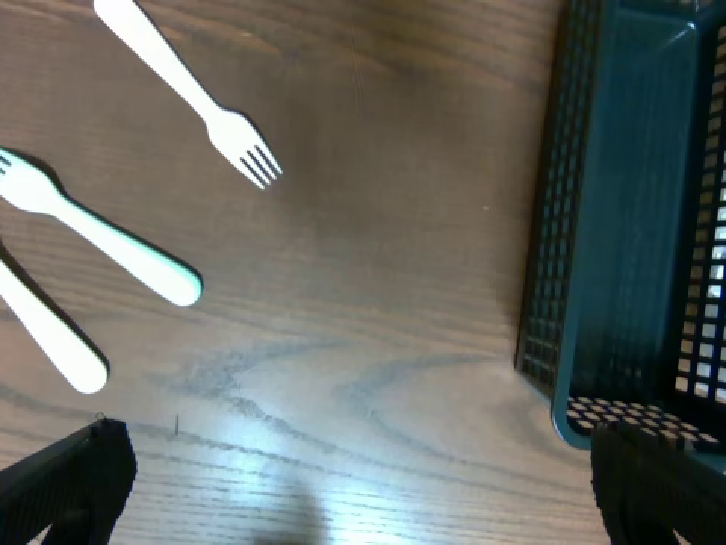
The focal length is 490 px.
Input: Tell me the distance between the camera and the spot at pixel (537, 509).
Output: ~33.4 cm
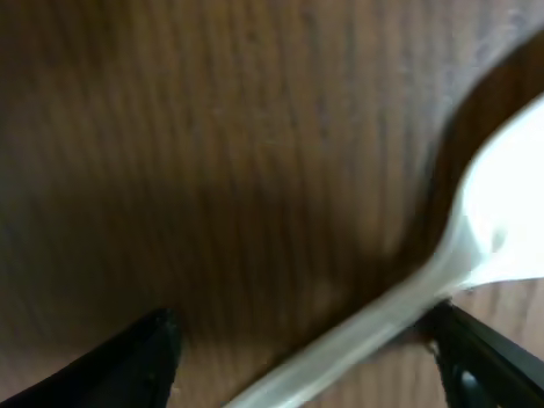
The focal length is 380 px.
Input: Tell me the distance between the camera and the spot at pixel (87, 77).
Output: ~7.5 cm
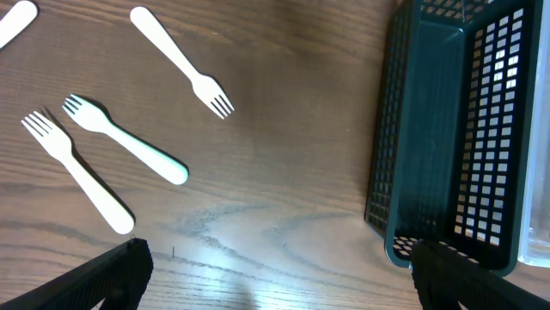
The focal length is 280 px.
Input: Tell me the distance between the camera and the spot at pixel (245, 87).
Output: ~32.6 cm
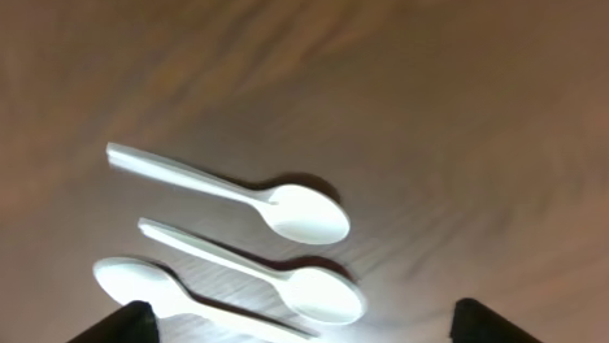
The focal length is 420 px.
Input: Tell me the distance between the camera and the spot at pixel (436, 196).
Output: ~30.6 cm
